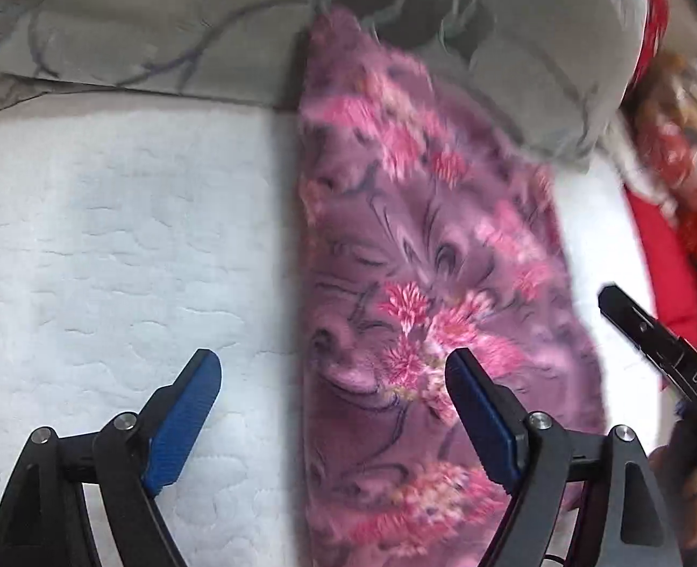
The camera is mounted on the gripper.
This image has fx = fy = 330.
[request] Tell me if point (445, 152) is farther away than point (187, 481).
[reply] Yes
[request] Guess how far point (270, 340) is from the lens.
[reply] It's roughly 166 millimetres from the lens.
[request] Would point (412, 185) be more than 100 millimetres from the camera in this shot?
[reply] Yes
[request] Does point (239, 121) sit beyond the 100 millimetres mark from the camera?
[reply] Yes
